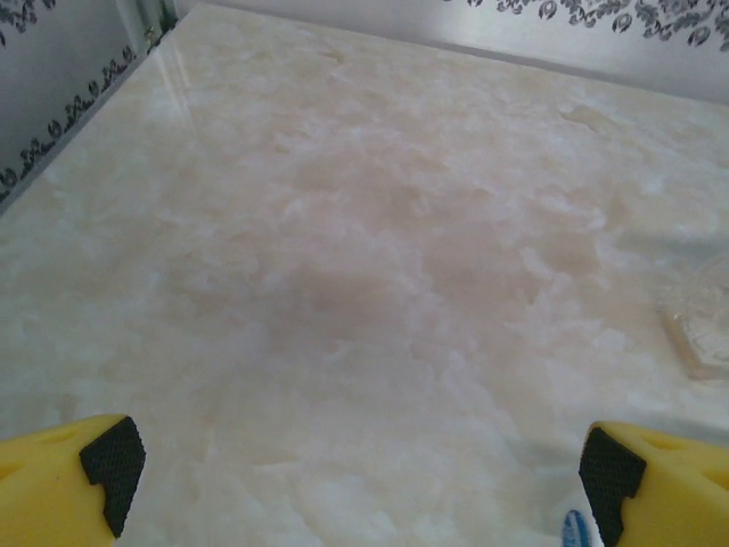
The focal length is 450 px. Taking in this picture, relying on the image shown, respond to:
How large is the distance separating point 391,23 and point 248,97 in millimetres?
157

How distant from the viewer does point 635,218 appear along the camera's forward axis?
302 mm

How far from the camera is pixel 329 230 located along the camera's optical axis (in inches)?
11.19

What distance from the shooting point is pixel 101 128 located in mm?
326

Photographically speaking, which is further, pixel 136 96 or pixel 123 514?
pixel 136 96

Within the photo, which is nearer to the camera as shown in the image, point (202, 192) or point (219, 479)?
point (219, 479)

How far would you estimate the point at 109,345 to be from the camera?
23.6 centimetres

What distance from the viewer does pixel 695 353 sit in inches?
9.79

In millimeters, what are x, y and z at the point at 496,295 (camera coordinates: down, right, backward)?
(11, 82, -264)

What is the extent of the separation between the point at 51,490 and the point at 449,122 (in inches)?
13.33

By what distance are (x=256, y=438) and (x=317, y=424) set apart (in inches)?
1.16

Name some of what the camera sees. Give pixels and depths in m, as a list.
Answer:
- table [365,251]: 0.277 m

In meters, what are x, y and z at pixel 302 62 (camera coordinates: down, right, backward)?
(-0.184, -0.047, -0.381)

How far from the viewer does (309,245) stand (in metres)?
0.277

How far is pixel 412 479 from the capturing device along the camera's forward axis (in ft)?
0.682

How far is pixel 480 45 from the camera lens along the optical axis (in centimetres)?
40.1

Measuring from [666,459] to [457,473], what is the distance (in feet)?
0.497

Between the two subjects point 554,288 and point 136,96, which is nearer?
point 554,288
